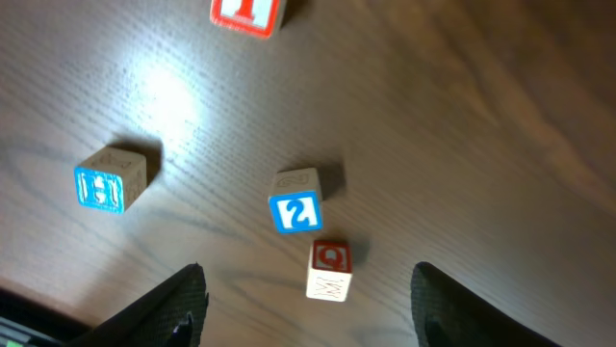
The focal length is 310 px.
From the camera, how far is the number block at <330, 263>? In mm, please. 227 millimetres.
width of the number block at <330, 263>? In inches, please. 1.2 inches.
